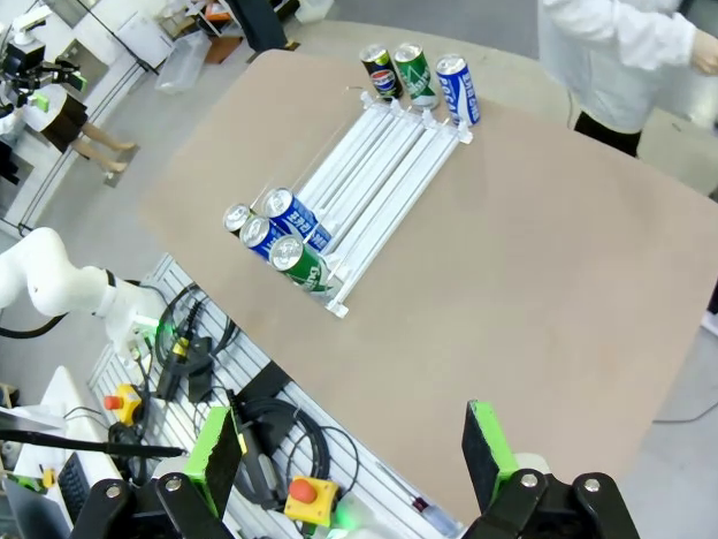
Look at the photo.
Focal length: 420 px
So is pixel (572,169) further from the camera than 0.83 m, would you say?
No.
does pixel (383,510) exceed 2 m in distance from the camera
No.
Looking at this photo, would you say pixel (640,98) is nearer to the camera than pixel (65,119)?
Yes.
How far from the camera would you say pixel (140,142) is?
Its depth is about 3.051 m.
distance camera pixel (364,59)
Somewhere near 0.698 m.
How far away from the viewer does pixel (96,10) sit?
Its depth is about 2.921 m.
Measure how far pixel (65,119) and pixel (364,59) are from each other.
About 2.768 m, straight-line.
